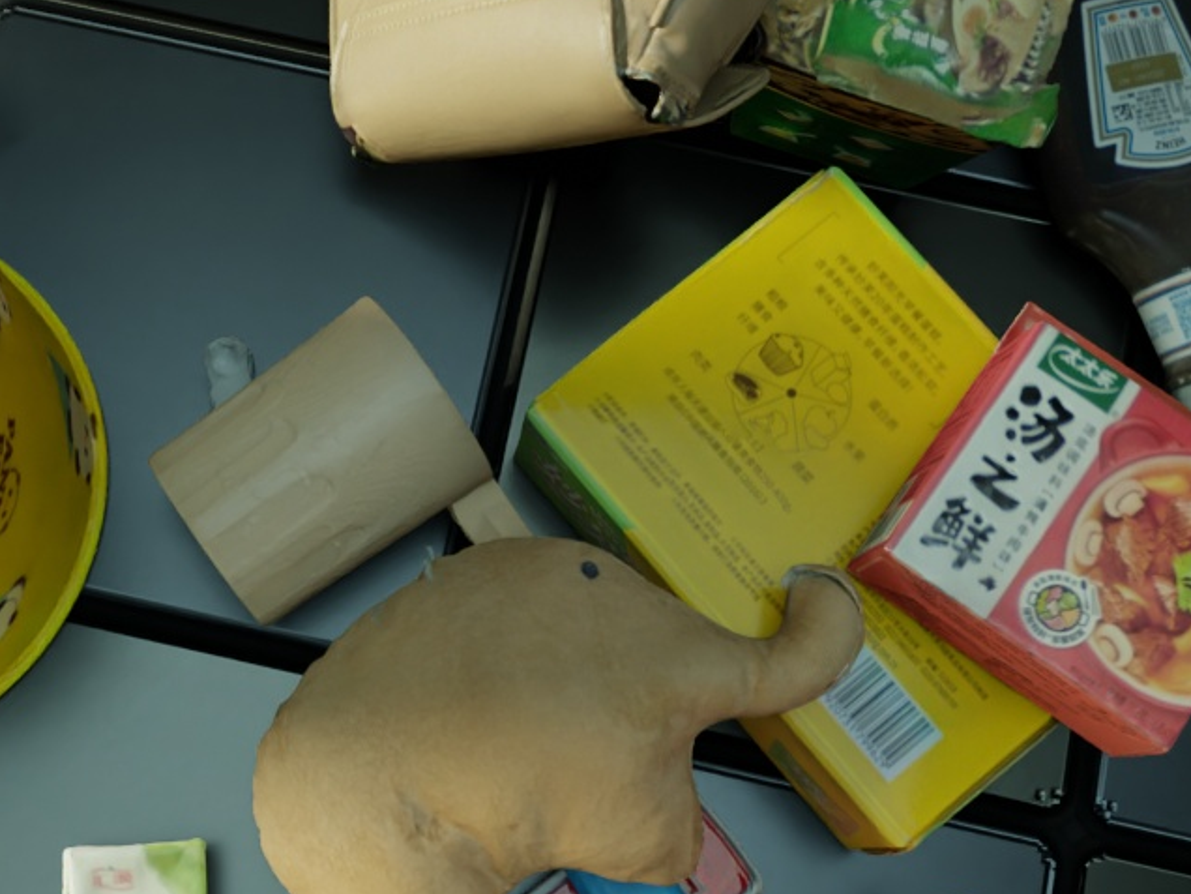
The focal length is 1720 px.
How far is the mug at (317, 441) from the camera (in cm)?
65.1
